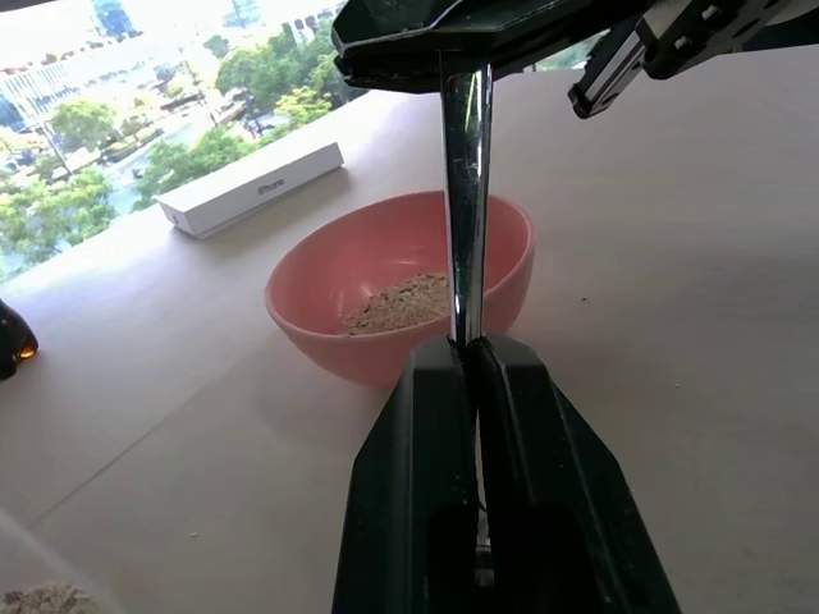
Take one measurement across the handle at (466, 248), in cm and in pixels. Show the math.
True size ≈ 5.2 cm
Opposite edges: (466, 72), (466, 347)
Size in pixels = 347 - 72 = 275 px
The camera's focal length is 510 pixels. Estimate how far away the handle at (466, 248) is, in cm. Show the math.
Distance = focal length · true size / size in pixels = 510 · 5.2 / 275 = 9.6 cm
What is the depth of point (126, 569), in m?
0.190
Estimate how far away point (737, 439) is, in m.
0.172
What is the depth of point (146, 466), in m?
0.238
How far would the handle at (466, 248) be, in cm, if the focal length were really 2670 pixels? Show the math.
Distance = focal length · true size / size in pixels = 2670 · 5.2 / 275 = 50.5 cm
